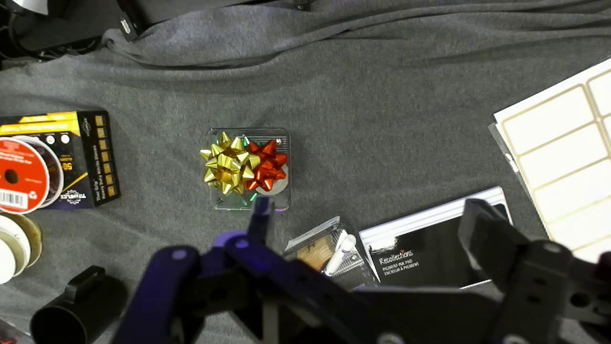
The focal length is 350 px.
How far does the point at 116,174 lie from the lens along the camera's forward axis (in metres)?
0.528

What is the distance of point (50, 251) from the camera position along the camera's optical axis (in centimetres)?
56.3

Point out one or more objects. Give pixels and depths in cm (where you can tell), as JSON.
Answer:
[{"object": "bow box", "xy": [248, 196]}, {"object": "cup", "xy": [98, 303], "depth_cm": 50.1}]

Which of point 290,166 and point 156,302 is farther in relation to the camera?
point 290,166

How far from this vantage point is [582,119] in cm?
44.6

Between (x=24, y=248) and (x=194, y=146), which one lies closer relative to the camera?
(x=194, y=146)

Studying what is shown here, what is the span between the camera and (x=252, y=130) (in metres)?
0.456

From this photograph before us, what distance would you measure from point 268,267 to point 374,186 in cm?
40.8

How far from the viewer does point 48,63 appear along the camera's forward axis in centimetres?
50.6

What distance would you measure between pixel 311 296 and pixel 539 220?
0.507m

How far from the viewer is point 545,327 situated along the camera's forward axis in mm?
73

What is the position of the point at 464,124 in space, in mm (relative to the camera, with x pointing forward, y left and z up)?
(462, -209, 65)

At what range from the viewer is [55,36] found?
49.4 cm

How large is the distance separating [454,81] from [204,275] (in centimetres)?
43.6

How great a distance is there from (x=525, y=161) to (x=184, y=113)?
0.469 metres

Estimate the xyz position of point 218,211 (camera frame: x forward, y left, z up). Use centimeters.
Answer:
(52.2, 13.0, -5.6)

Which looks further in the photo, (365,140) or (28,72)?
(28,72)

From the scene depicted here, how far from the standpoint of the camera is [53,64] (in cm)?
50.5
